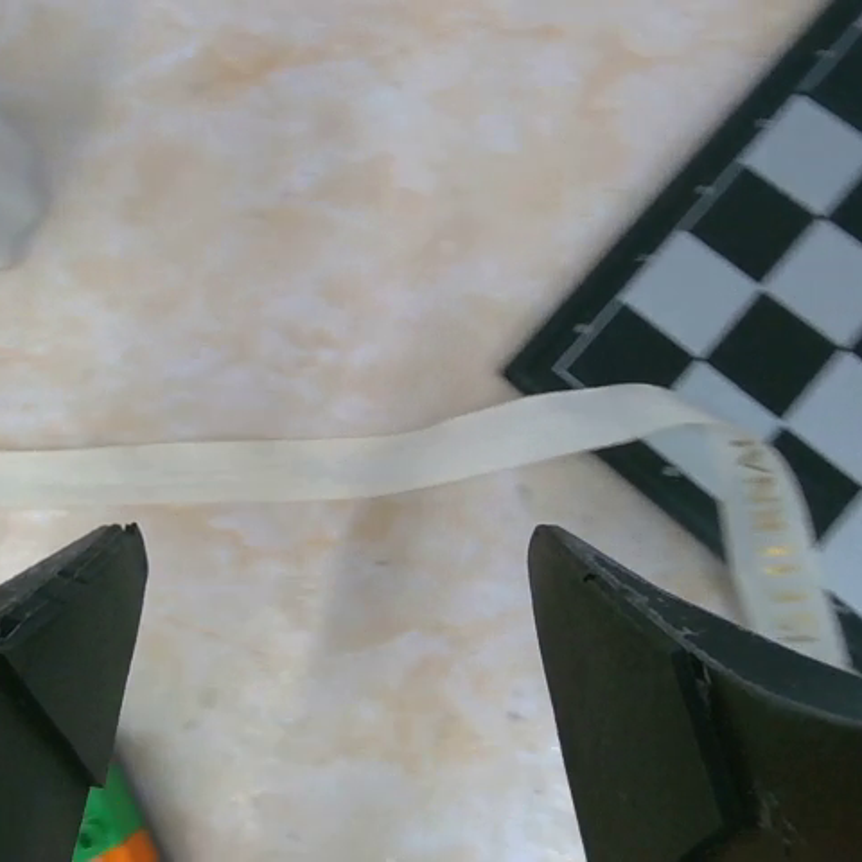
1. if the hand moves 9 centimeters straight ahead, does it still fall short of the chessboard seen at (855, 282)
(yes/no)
Yes
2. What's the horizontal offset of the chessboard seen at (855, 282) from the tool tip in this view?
Right by 7.3 inches
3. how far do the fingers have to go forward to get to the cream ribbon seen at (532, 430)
About 4.5 inches
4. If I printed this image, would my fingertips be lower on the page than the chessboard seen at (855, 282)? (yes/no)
Yes
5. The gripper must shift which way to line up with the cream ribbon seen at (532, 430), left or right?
Right
